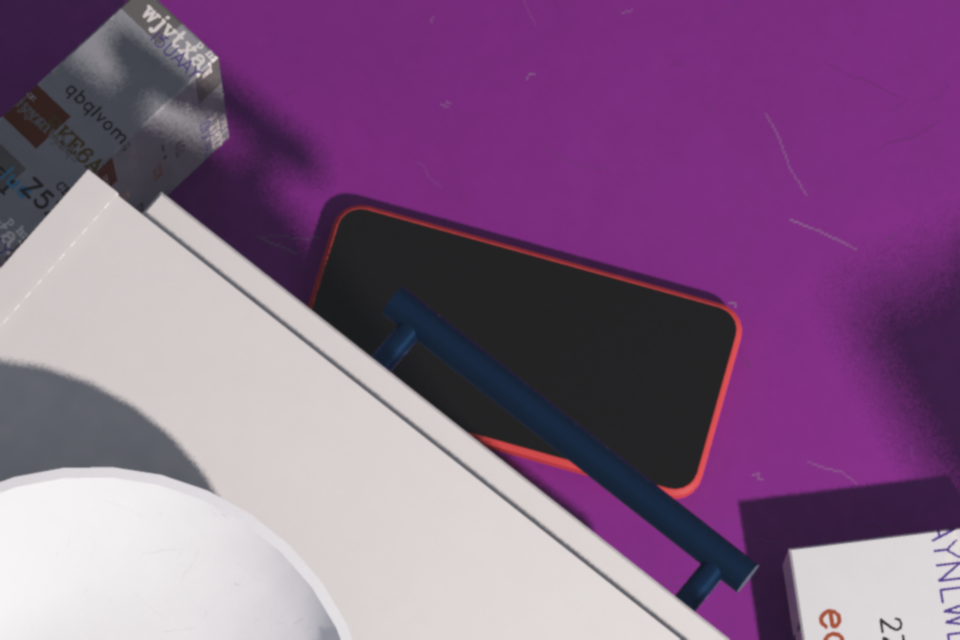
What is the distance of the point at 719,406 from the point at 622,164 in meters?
0.099

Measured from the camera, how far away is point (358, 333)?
4.871 ft

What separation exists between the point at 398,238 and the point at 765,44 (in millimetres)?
155

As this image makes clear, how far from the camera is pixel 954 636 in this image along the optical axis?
4.716ft

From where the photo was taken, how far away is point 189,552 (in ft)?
3.869

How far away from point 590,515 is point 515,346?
66 mm

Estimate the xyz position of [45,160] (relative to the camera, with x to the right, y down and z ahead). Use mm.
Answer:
(-148, -54, 1420)

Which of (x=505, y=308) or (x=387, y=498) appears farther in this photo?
(x=505, y=308)

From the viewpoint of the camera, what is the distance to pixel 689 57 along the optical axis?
1.525 meters

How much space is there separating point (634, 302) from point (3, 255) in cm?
23.1

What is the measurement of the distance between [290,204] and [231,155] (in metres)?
0.028

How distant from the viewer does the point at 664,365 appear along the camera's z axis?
148.3cm

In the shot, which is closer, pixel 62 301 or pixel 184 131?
pixel 62 301

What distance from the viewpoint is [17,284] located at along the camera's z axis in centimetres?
121.9

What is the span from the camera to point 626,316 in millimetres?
1488

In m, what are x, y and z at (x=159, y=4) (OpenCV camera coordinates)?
(-0.110, -0.109, 1.436)

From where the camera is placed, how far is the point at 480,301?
1489 millimetres

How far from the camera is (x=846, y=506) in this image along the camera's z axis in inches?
58.17

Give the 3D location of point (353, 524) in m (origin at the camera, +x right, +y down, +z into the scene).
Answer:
(-0.036, 0.059, 1.201)

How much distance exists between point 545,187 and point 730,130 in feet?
0.233
